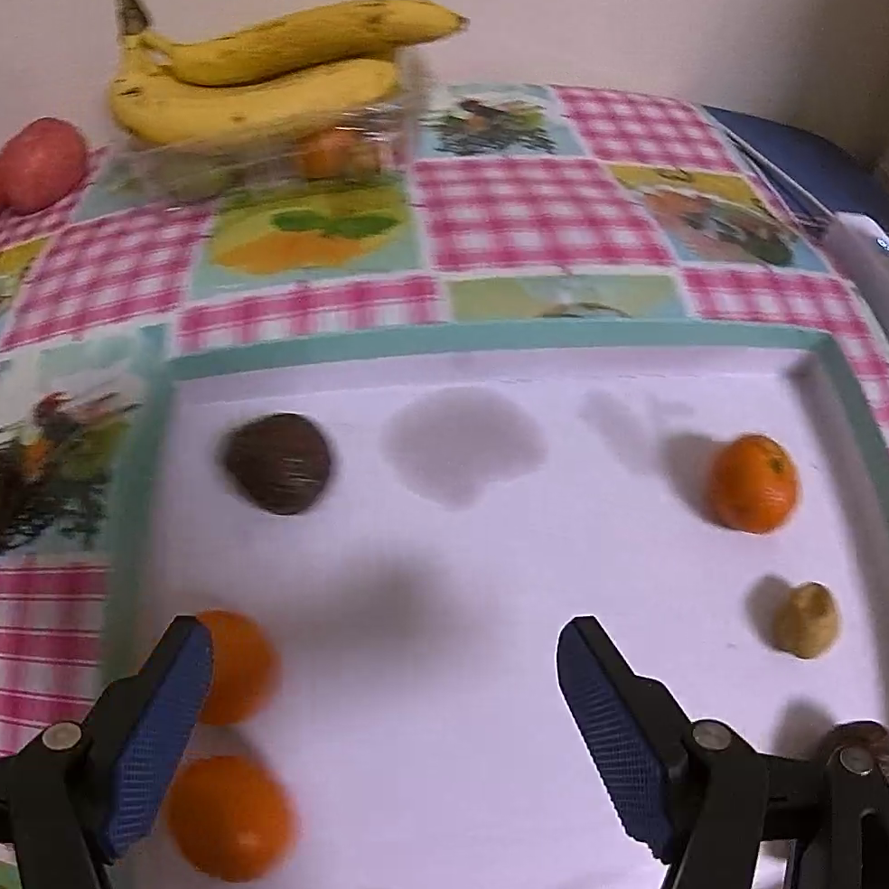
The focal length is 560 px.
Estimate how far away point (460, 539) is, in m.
0.179
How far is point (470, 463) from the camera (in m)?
0.191
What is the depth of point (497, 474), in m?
0.189
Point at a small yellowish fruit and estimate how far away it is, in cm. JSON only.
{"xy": [807, 620], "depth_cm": 13.4}
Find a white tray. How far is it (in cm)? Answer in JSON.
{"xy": [846, 437], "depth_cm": 17.0}
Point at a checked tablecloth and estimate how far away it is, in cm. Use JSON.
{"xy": [529, 202], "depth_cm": 25.4}
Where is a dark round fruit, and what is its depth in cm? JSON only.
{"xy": [281, 462], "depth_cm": 16.8}
